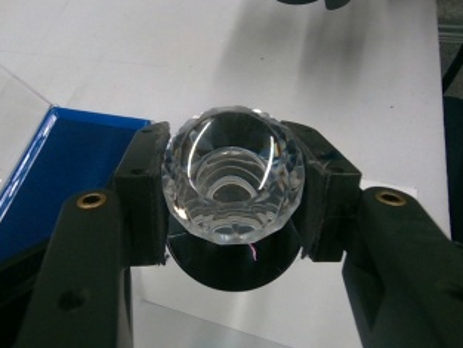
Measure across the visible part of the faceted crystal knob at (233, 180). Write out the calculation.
True size ~ 4.1 cm
Edges: (233, 107), (233, 243)
Apparent size = 243 - 107 = 136 px
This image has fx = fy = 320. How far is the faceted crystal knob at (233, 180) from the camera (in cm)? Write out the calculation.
Depth = focal length * true size / apparent size = 320 * 4.1 / 136 = 9.6 cm
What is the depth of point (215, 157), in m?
0.10
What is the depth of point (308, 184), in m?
0.09
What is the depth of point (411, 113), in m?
0.22
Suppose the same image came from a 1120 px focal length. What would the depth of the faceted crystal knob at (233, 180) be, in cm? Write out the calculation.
Depth = focal length * true size / apparent size = 1120 * 4.1 / 136 = 33.8 cm
